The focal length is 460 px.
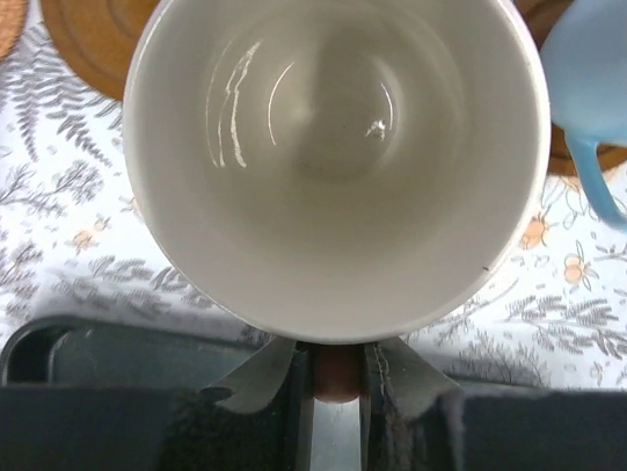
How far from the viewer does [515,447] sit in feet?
0.10

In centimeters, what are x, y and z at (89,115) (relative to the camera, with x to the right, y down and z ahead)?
(-12.8, -6.8, 26.8)

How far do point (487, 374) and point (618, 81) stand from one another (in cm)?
18.6

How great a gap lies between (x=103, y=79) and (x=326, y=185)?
0.18m

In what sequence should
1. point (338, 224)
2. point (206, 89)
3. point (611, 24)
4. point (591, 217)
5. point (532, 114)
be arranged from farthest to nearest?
1. point (591, 217)
2. point (611, 24)
3. point (338, 224)
4. point (206, 89)
5. point (532, 114)

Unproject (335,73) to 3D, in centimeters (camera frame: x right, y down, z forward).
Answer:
(0.6, -4.5, 12.7)

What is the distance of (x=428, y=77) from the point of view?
113mm

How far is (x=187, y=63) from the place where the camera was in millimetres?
94

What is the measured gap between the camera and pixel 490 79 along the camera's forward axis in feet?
0.30

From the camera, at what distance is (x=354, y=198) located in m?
0.13

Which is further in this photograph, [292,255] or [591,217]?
[591,217]

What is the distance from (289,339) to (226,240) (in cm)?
2.7

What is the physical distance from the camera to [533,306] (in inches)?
10.65

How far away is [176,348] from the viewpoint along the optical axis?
11.15 inches

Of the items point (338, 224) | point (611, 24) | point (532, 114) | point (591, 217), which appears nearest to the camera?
point (532, 114)

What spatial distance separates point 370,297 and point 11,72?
0.877 feet

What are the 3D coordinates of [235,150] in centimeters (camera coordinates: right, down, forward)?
(-2.0, -2.2, 12.0)

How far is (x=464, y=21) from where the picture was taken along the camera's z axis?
88 mm

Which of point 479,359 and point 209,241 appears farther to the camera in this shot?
point 479,359

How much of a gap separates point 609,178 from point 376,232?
214 mm

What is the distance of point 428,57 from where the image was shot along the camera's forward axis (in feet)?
0.35

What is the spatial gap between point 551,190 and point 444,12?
0.20 metres

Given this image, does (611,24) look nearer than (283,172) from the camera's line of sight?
No
